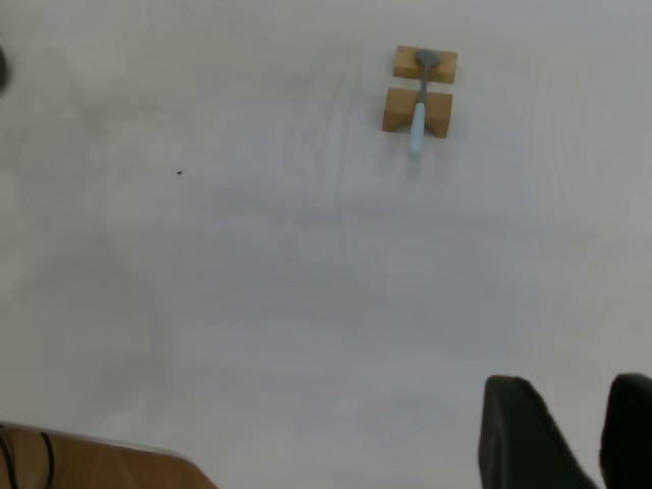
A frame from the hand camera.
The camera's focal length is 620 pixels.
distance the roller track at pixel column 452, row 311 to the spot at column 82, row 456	Not in the image.
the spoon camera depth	21.8 inches.
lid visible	No.
